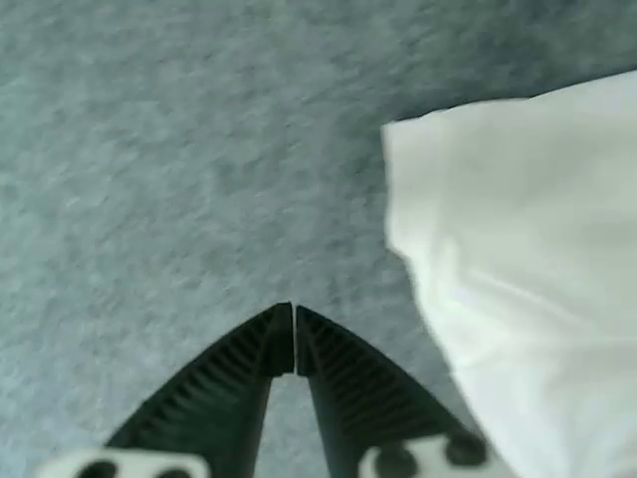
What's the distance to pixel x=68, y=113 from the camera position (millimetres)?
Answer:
253 millimetres.
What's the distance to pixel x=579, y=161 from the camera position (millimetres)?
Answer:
210 millimetres.
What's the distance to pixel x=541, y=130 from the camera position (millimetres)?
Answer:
212 millimetres.
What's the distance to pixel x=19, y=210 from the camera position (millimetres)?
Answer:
263 millimetres.
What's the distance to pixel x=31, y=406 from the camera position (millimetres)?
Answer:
272 millimetres.
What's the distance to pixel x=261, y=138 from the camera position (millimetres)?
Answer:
235 millimetres.
